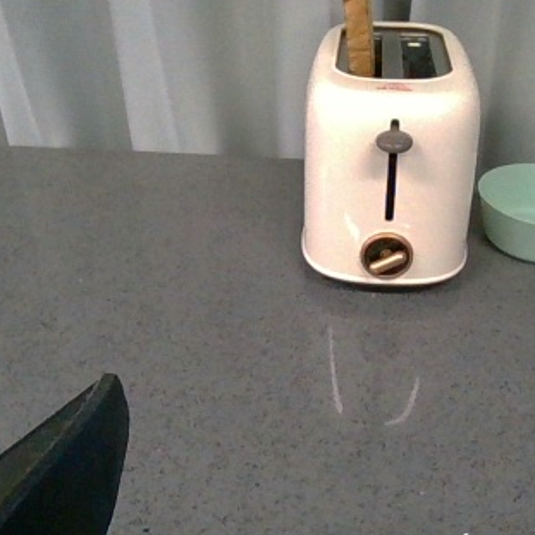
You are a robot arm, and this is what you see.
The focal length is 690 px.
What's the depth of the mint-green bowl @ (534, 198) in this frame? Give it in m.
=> 0.665 metres
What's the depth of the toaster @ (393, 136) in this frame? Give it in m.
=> 0.461 metres
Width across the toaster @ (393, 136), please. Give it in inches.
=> 4.9 inches
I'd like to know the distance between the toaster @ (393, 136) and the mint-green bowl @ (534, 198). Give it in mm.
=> 257 millimetres
